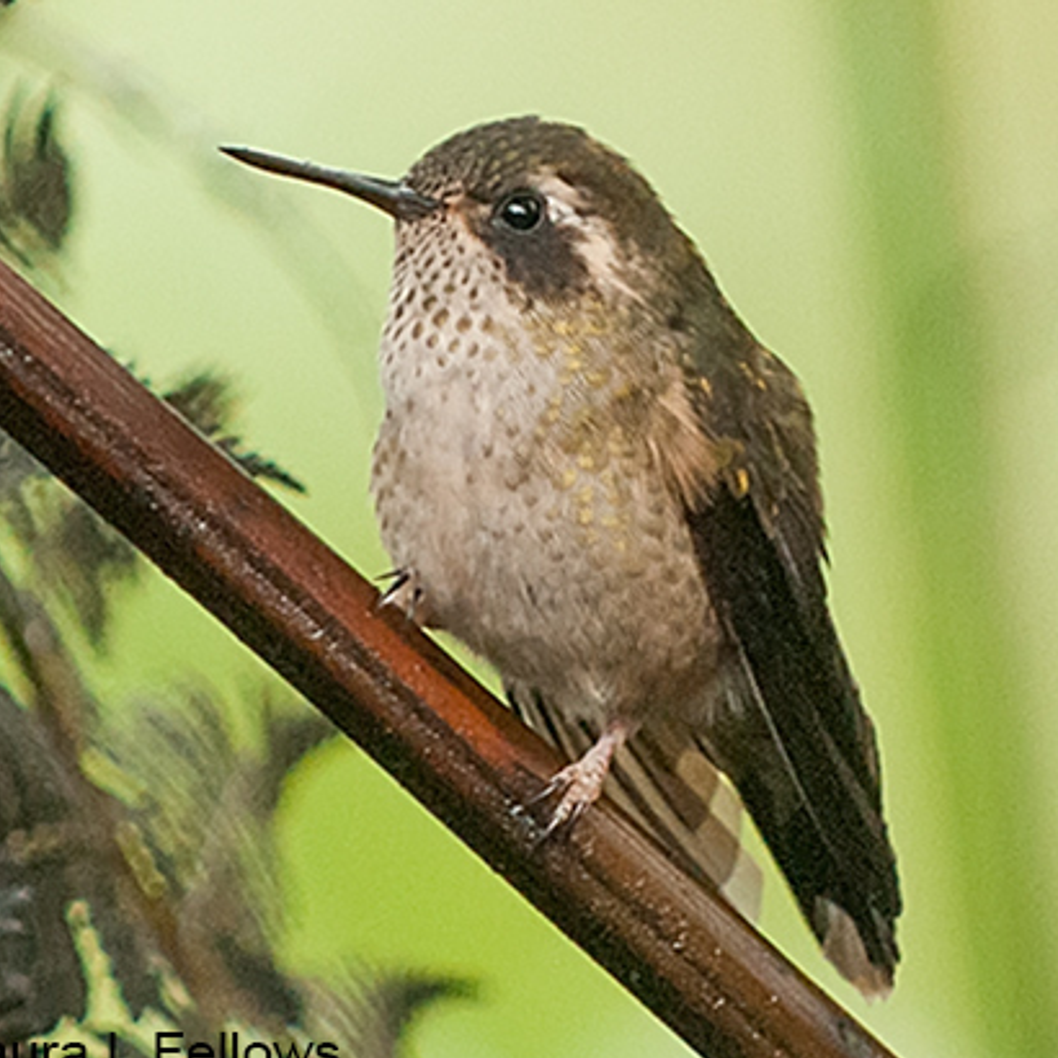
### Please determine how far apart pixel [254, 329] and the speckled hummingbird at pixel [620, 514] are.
~3.4 cm

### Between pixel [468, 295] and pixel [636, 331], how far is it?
~1.2 cm

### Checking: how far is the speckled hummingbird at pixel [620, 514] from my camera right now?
~18.4 cm

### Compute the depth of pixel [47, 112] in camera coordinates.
~20.0 cm

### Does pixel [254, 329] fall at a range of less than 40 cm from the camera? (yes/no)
yes

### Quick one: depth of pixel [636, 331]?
~18.7 cm

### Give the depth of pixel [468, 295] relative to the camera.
~18.7 cm

